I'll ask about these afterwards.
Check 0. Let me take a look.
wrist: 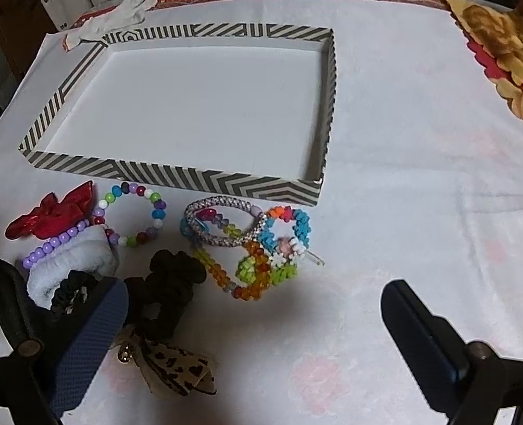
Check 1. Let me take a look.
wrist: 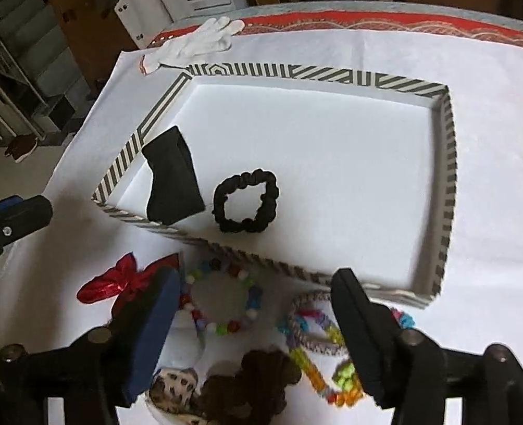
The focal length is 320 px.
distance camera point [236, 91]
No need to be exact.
39 cm
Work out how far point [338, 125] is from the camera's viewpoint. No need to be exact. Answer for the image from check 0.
30 cm
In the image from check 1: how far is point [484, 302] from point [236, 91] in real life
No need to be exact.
36 cm
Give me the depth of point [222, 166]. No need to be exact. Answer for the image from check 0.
28 cm
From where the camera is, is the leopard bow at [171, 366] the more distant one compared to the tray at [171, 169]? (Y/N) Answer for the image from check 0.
N
